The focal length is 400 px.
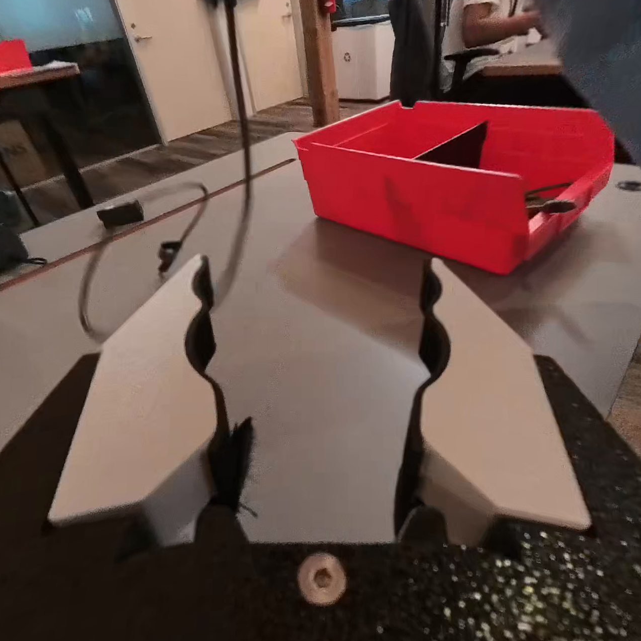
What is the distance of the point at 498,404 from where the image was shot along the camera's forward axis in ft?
0.262

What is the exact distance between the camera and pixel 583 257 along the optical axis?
395 mm

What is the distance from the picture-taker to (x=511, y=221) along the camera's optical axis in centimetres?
33.9

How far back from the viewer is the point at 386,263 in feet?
1.414

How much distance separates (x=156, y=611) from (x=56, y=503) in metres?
0.026

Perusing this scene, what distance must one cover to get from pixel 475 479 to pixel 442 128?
0.582 meters

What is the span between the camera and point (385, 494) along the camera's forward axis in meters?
0.238

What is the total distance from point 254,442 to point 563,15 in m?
0.277

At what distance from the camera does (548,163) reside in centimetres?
47.2

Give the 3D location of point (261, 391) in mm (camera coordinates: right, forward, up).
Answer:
(-45, 309, -52)

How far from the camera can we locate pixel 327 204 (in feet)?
1.659

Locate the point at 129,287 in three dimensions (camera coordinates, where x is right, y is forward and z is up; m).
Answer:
(-0.217, 0.454, 0.039)

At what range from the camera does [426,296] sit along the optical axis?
0.400 feet

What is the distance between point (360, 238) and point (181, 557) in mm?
450

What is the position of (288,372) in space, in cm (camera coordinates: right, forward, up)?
(-2.5, 32.1, -4.0)

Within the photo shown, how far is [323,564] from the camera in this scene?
54 mm
